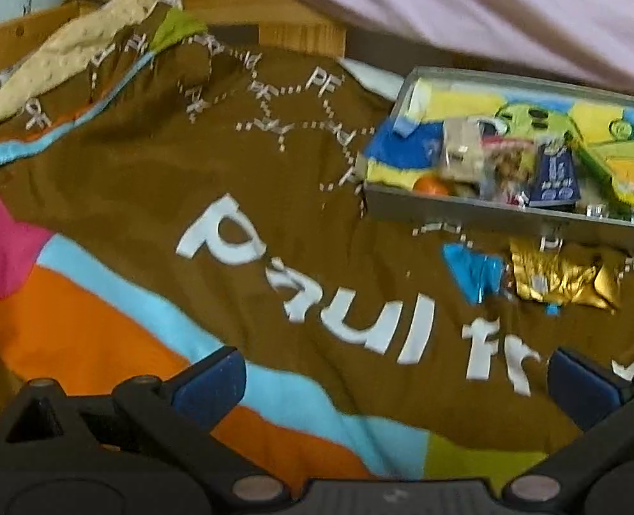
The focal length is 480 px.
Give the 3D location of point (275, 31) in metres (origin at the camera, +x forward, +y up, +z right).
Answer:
(0.571, 0.293, -0.063)

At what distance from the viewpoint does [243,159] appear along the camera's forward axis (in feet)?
1.225

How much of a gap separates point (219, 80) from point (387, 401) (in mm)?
382

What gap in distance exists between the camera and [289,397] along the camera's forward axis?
233mm

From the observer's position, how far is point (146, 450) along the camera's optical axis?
0.256ft

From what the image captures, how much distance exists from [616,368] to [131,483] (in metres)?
0.304

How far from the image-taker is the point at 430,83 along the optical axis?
1.818ft

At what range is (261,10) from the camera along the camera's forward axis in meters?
0.558

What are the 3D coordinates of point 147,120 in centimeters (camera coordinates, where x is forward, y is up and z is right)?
(38.6, 11.6, -15.2)

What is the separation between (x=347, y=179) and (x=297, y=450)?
0.880 ft

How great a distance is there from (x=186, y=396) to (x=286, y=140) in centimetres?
34.2

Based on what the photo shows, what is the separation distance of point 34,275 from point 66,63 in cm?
27.4

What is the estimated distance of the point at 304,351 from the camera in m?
0.257

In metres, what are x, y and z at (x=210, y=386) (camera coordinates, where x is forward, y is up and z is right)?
(0.116, -0.033, -0.028)

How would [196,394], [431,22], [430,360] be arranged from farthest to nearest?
[431,22] > [430,360] > [196,394]

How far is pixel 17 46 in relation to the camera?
1.470 ft

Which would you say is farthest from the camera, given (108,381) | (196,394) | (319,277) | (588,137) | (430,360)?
(588,137)

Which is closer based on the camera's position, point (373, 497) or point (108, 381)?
point (373, 497)

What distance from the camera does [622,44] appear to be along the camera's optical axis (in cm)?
46.9

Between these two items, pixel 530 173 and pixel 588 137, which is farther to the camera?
pixel 588 137

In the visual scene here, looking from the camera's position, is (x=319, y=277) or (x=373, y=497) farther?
(x=319, y=277)

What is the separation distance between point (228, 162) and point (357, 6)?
0.963 ft

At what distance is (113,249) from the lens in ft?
0.891
